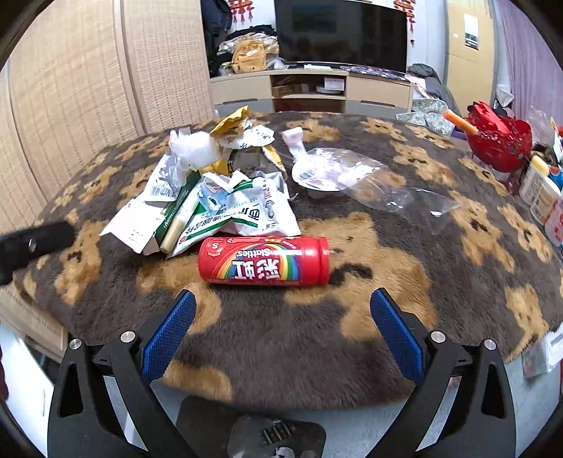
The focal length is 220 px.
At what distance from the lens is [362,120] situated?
0.42m

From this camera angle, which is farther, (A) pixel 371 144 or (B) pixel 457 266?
(A) pixel 371 144

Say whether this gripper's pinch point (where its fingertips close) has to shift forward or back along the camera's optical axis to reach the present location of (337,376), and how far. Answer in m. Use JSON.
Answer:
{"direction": "back", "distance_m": 0.025}

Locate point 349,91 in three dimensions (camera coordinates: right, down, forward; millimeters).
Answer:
(458, -925, 1167)

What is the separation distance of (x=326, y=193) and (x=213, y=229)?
12.1 centimetres

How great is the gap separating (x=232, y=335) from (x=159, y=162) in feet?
0.61

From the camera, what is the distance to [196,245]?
0.18 m

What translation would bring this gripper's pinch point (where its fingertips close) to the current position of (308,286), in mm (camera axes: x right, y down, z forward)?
(19, 2, 21)

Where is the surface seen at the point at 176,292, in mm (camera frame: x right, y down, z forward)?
(-82, 48, 151)

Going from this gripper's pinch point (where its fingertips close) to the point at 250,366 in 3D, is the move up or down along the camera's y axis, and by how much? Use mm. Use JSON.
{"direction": "down", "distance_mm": 45}

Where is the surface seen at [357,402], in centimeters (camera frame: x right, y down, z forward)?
(4.5, 10.1, 9.2)

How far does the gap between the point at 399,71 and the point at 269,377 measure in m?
2.06

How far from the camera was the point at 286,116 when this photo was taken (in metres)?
0.44

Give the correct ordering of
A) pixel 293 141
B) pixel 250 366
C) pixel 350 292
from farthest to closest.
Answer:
pixel 293 141
pixel 350 292
pixel 250 366

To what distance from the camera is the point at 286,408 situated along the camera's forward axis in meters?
0.10

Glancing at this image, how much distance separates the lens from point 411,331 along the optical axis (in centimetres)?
6.8

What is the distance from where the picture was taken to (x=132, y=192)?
264 millimetres

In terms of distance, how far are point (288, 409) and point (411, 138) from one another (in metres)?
0.46

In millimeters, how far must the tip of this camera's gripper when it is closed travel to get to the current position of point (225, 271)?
42

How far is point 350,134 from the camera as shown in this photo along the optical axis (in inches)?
13.77

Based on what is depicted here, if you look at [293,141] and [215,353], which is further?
[293,141]

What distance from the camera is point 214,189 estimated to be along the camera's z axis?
0.17 metres

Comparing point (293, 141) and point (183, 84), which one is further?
point (183, 84)

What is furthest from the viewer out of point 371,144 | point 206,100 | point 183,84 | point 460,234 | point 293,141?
point 206,100

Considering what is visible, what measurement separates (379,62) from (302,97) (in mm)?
789

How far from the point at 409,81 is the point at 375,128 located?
122.3cm

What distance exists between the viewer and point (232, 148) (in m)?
0.19
